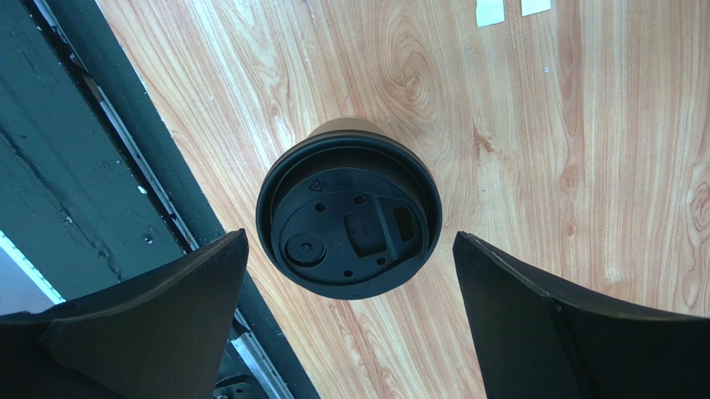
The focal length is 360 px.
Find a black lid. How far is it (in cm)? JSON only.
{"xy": [348, 205], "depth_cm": 15.4}
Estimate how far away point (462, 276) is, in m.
0.139
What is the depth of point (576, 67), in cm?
22.9
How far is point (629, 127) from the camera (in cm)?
24.7
